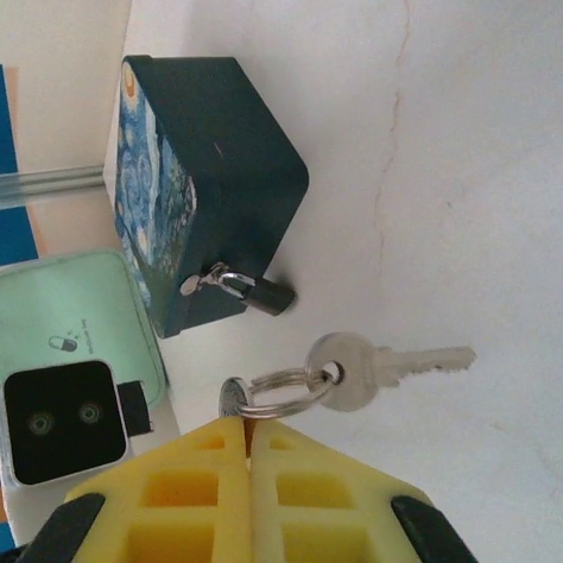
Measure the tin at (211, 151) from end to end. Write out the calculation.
True span ≈ 19.3 cm
Opposite edges: (209, 321), (213, 57)
Span in pixels = √((213 - 209)² + (321 - 57)²) = 264 px
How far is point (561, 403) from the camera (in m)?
0.17
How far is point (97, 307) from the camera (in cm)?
69.1
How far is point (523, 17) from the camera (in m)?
0.15
